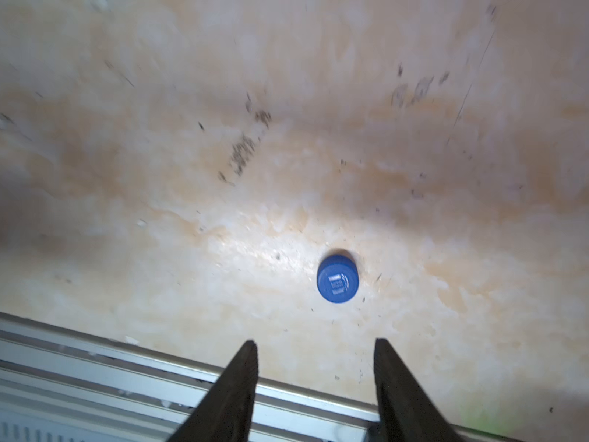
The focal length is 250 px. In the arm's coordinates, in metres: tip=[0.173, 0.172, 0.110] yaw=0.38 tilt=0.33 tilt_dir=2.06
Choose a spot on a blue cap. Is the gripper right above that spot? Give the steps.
Blue cap: at (337, 284)
Going straight down, the gripper lands at: (322, 274)
Gap right in the picture ≈ 0.011 m
Gap up in the picture ≈ -0.007 m
Picture right, in the arm's axes = (cos(yaw), sin(yaw)) = (cos(0.38), sin(0.38)) = (0.929, 0.371)
Picture up, in the arm's axes = (-sin(yaw), cos(yaw)) = (-0.371, 0.929)
Move = gap right × picture right + gap up × picture up = 0.011 × (0.929, 0.371) + (-0.007) × (-0.371, 0.929) = (0.013, -0.002) m
Target = tip + move = (0.173, 0.172) + (0.013, -0.002) = (0.186, 0.170) m
Distance to move = √(0.013² + (-0.002)²) = 0.013 m
Lined up (within 0.02 m)? 0.013 < 0.02, so yes
